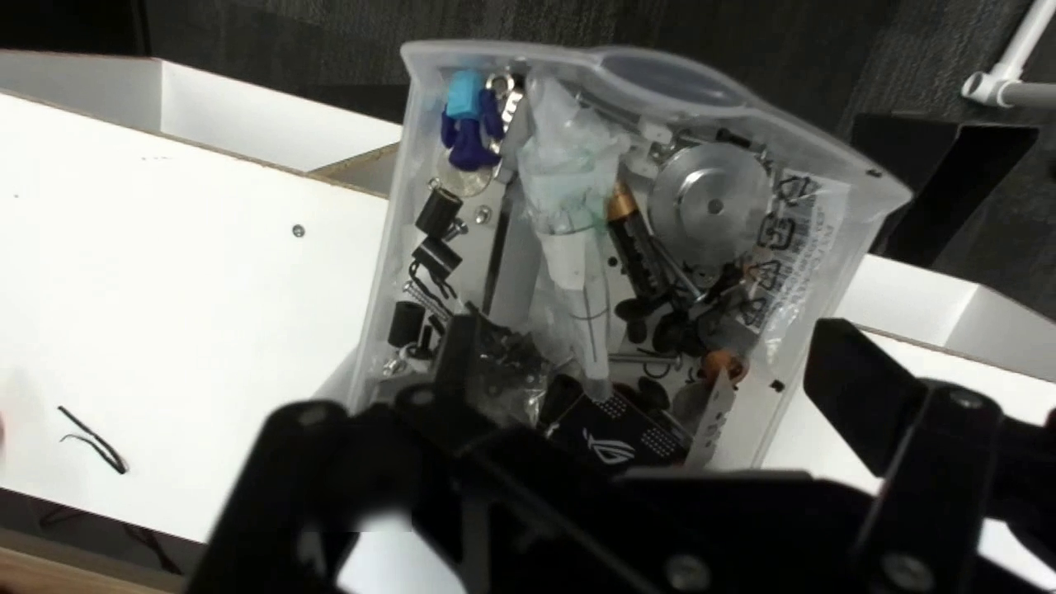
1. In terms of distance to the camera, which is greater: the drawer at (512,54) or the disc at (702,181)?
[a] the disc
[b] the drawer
a
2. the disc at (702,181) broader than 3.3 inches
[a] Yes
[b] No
b
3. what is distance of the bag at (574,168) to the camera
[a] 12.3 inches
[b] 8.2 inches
b
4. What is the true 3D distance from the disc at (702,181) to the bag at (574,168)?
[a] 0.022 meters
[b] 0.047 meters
b
